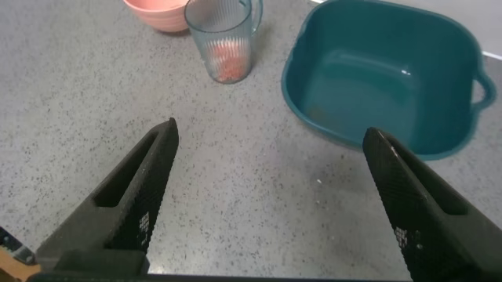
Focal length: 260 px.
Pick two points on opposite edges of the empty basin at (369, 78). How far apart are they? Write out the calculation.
Physical size ~ 22.3 cm
Opposite edges: (288, 57), (494, 100)
Size in pixels = sqrt((494 - 288)**2 + (100 - 57)**2) = 210 px
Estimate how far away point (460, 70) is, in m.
0.302
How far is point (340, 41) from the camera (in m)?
0.374
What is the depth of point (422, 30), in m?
0.332
